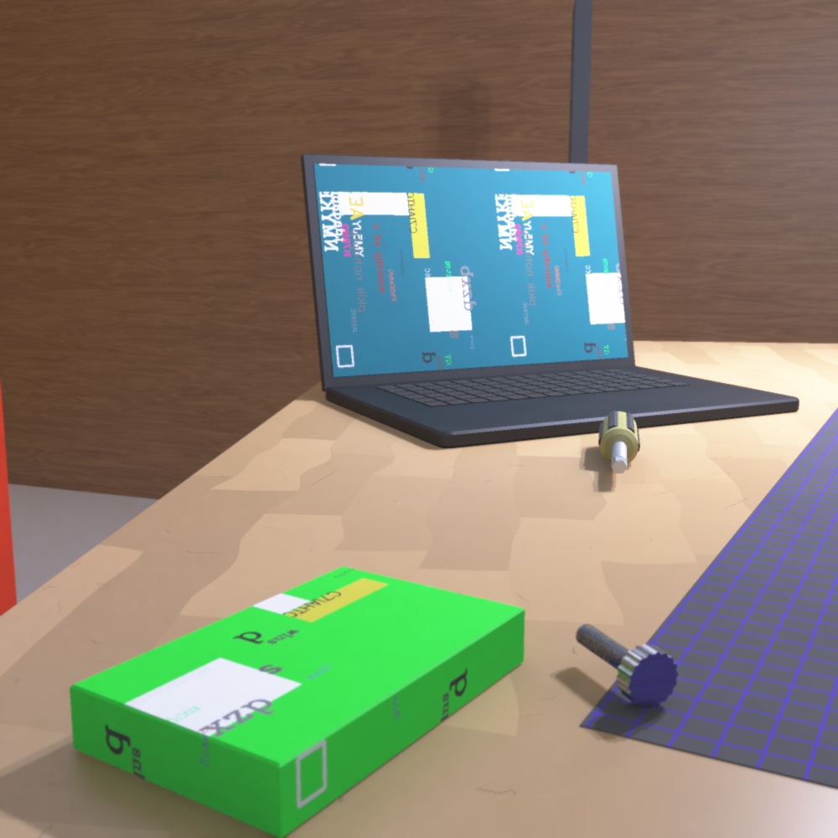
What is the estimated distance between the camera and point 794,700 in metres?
0.337

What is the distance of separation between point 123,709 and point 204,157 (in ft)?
10.612

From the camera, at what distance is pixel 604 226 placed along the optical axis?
1053 millimetres

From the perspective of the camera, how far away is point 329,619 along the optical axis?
35.1 centimetres

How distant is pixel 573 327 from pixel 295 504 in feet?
1.726

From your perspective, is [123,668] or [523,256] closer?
[123,668]

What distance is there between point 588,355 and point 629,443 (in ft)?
1.272

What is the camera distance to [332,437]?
0.756m

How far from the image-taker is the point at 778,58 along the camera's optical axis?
8.874ft

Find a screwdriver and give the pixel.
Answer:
(618, 440)

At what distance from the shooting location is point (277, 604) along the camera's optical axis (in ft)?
1.199

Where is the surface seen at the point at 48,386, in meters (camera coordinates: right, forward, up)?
(-1.337, 3.696, 0.116)

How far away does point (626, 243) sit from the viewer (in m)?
2.921

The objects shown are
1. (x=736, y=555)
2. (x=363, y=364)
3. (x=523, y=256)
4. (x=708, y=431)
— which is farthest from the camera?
(x=523, y=256)

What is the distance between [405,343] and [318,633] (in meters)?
0.625

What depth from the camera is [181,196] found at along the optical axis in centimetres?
337.8

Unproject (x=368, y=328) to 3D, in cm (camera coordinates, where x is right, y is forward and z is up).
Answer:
(-4.6, 93.3, 8.3)

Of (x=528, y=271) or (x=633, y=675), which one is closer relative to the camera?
(x=633, y=675)

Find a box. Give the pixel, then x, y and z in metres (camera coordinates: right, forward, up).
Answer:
(297, 693), at (-0.035, 0.296, -0.079)
